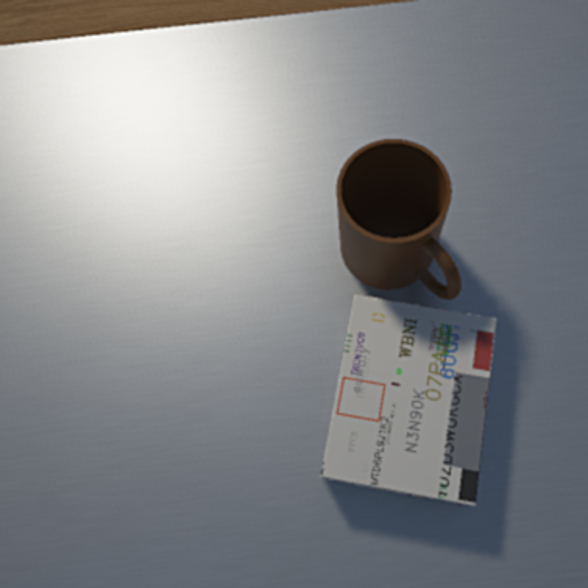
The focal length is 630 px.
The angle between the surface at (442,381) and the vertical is 90°.
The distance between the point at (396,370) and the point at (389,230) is 12.3 cm.
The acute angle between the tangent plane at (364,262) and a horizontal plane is 90°.
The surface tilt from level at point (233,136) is 0°.
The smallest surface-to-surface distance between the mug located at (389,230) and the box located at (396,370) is 0.7 cm.
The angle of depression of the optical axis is 71°.
